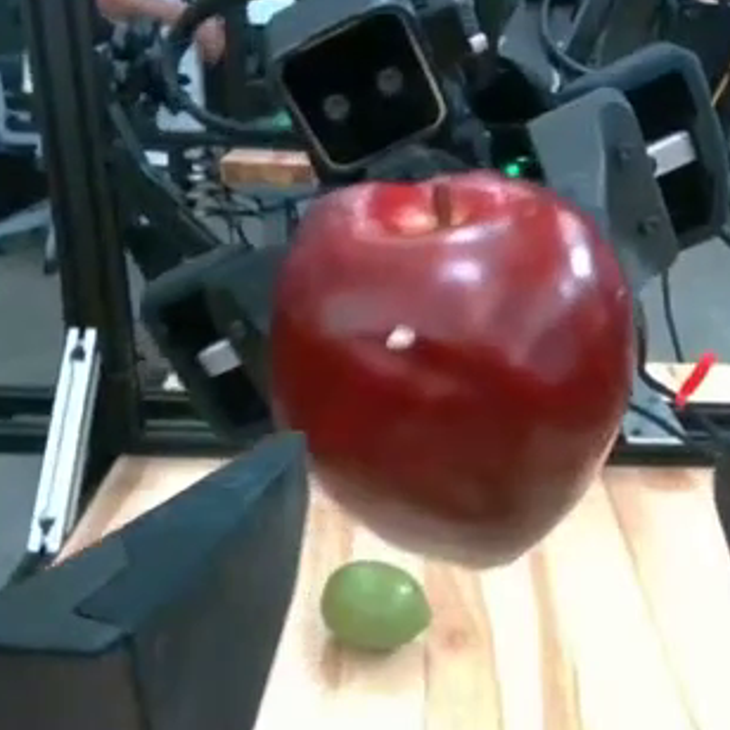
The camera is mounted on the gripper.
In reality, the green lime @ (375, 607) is 5.8 cm wide.
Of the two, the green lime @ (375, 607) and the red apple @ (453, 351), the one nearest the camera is the red apple.
